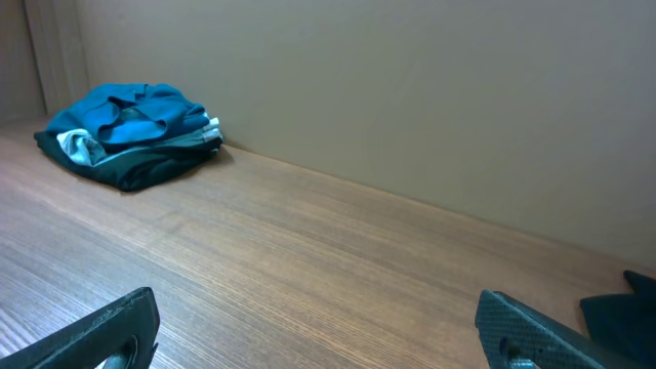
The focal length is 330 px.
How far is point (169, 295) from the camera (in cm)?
34.3
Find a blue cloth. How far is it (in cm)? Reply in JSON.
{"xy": [133, 114], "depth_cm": 60.2}
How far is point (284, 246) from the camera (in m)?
0.446
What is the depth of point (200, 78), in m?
0.747
